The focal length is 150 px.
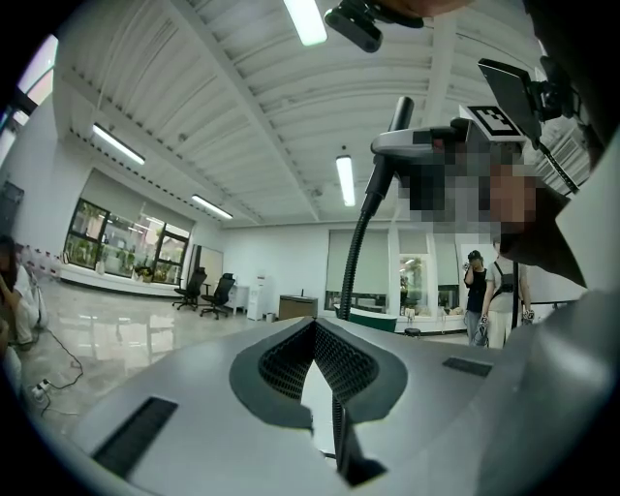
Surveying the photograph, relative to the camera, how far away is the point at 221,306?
12.503 ft

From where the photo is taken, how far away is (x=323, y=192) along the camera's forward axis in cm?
238.2

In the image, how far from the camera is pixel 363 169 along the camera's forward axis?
2.162 m

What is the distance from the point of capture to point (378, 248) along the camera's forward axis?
3567mm

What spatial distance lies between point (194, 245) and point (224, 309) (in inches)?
90.69

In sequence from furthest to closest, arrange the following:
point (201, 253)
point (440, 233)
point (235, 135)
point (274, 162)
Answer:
point (201, 253) → point (440, 233) → point (274, 162) → point (235, 135)

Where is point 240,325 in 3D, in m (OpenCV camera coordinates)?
(-1.572, 1.688, 2.783)

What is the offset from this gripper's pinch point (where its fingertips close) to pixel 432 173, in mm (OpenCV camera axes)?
(135, -142, 25)

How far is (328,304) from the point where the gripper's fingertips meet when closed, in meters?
3.681

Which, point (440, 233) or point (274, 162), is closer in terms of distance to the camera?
point (274, 162)

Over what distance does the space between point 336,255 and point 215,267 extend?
3.990 meters

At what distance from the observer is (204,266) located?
13.298 ft

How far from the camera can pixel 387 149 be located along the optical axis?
148 mm

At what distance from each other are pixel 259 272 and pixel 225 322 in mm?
1678

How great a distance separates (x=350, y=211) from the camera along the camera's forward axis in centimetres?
363.8

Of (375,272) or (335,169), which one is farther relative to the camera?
(375,272)

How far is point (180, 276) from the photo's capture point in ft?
12.222

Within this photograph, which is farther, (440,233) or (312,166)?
(440,233)

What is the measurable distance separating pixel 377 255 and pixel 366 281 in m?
0.717

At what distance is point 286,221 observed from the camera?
4152mm

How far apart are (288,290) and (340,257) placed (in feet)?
5.337

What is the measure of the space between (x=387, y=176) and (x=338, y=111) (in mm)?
1849

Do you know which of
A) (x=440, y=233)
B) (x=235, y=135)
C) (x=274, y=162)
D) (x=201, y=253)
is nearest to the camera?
(x=235, y=135)

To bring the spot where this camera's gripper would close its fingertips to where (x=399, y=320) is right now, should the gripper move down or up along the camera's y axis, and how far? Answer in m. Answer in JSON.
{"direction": "down", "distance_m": 1.608}

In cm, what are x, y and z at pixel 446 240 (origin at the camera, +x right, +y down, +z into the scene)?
(349.8, -18.2, 307.1)

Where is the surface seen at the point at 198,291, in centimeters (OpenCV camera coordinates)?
(-301.0, 114.2, 318.2)

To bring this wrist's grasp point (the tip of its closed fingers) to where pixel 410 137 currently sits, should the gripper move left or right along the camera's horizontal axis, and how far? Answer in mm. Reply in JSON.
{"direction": "right", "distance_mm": 102}
